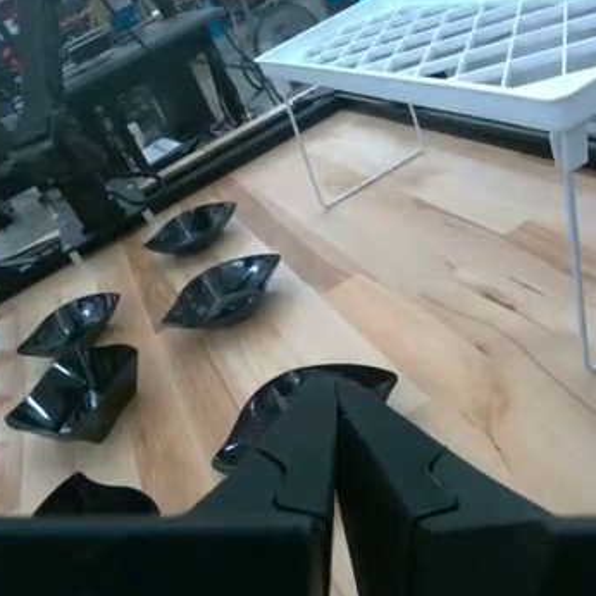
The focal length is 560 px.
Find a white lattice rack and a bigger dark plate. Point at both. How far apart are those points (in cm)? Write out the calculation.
White lattice rack: pixel (526, 61), depth ~ 26.2 cm
Bigger dark plate: pixel (69, 409), depth ~ 44.4 cm
Offset across the image ~ 34.6 cm
Depth offset = 44.4 - 26.2 = 18.2 cm
Total distance = sqrt(offset across the image**2 + depth offset**2) = sqrt(34.6**2 + 18.2**2) = 39.1 cm
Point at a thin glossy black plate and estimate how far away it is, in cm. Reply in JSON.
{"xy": [219, 297], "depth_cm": 47.5}
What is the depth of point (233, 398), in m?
0.392
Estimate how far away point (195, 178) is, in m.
0.782
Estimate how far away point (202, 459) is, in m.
0.357
